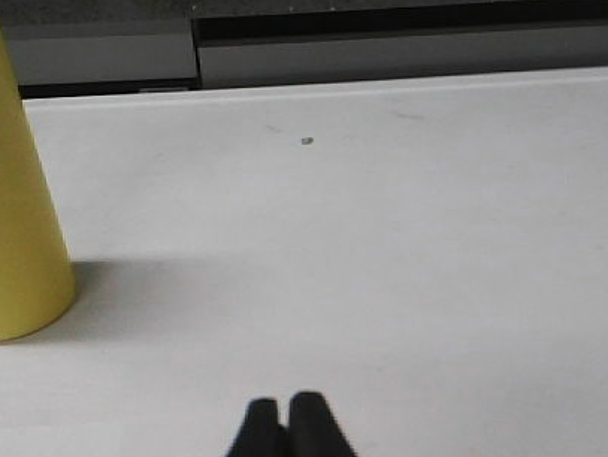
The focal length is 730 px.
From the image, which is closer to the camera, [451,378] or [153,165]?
[451,378]

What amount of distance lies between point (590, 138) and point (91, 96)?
1.194ft

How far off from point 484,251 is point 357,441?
0.143 meters

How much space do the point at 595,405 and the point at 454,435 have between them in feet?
0.196

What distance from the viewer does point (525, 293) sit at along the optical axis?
0.360m

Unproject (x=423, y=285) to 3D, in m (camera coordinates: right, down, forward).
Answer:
(0.060, 0.029, 0.369)

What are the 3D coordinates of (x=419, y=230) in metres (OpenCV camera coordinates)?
(0.064, 0.001, 0.409)

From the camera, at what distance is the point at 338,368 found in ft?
1.068

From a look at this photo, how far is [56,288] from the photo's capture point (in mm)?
353

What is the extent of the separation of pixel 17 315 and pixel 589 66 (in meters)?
0.453

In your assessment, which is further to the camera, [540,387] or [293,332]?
[293,332]

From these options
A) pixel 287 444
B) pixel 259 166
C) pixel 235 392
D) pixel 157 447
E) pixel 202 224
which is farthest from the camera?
pixel 259 166

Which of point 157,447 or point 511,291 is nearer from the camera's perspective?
point 157,447

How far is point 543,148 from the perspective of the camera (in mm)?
476

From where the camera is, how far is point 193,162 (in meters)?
0.485

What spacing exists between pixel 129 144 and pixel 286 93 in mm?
128

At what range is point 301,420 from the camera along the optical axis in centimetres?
10.3

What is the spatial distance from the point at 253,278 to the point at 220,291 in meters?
0.019

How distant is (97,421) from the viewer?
30.6cm

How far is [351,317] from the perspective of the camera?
35.3 cm

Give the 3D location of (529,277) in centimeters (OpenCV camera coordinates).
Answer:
(11.3, 2.4, 37.1)

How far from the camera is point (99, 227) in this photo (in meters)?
0.427

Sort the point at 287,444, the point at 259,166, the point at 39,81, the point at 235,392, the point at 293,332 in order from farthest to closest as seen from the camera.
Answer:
the point at 39,81, the point at 259,166, the point at 293,332, the point at 235,392, the point at 287,444
